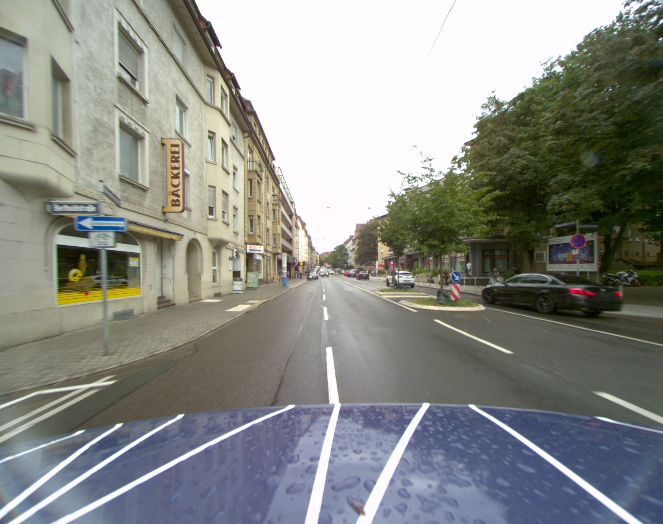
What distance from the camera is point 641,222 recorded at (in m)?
10.2

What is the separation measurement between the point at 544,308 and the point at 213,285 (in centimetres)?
1611

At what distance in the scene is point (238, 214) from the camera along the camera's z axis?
2084 centimetres

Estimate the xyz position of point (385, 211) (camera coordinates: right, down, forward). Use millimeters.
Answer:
(2247, -2062, 10815)

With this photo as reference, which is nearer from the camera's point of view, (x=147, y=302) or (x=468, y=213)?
(x=147, y=302)

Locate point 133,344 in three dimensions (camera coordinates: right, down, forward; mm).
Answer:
(-4845, 2018, 6455)

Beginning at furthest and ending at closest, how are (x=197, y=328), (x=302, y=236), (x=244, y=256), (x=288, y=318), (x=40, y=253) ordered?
(x=302, y=236) → (x=244, y=256) → (x=288, y=318) → (x=197, y=328) → (x=40, y=253)

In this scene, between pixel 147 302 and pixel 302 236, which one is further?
pixel 302 236

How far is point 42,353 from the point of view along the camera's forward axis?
5.68 metres

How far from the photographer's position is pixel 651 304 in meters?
10.9

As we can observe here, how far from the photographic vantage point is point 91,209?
7.65 m

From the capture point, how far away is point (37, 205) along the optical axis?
20.6 ft

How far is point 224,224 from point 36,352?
1114 centimetres

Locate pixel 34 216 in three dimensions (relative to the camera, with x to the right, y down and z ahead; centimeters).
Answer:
(-678, -103, 621)

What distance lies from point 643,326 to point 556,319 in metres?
2.08

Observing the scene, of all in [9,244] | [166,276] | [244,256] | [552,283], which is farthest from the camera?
[244,256]

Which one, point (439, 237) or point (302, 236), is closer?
point (439, 237)

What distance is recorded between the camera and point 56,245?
6.70 metres

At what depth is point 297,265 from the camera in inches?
2414

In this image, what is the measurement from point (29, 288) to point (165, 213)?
5463 millimetres

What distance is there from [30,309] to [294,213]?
173ft

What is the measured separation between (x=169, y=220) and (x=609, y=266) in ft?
110

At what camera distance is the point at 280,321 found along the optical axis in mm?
8890
